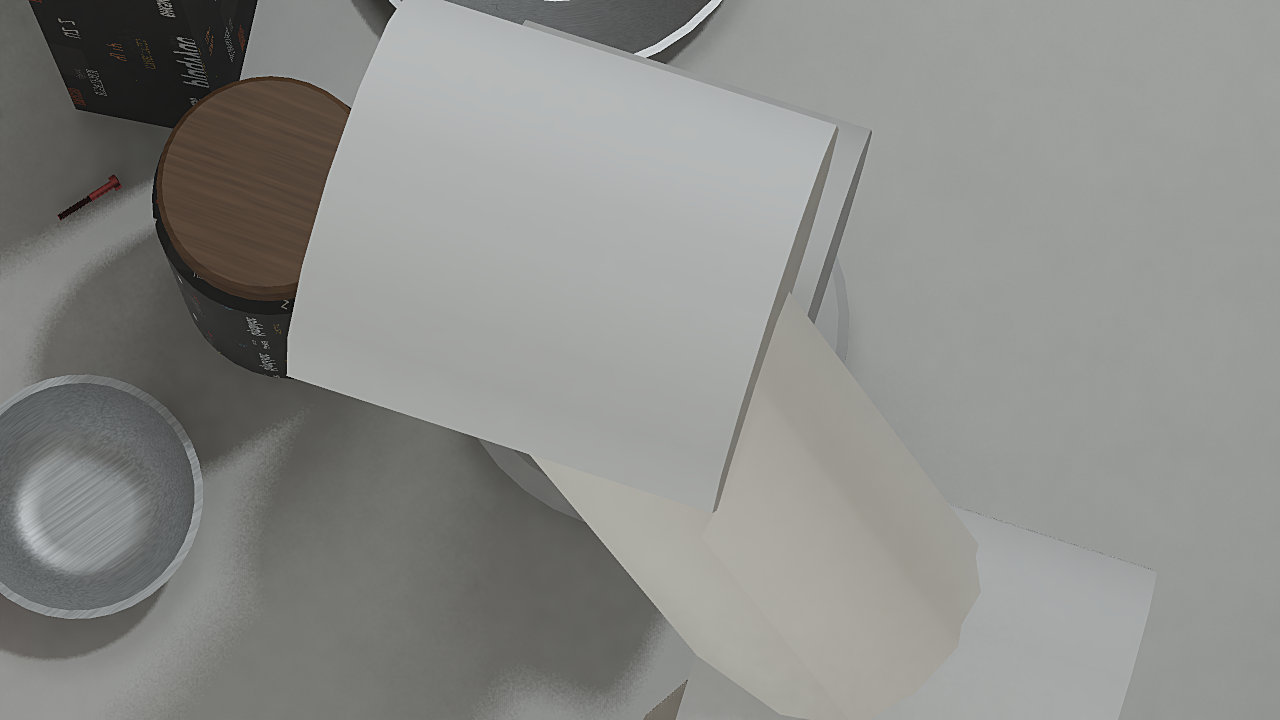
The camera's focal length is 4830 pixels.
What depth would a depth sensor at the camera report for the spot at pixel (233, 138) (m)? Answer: About 1.60 metres
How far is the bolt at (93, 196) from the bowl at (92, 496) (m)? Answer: About 0.11 metres
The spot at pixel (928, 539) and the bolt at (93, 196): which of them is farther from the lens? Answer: The bolt at (93, 196)
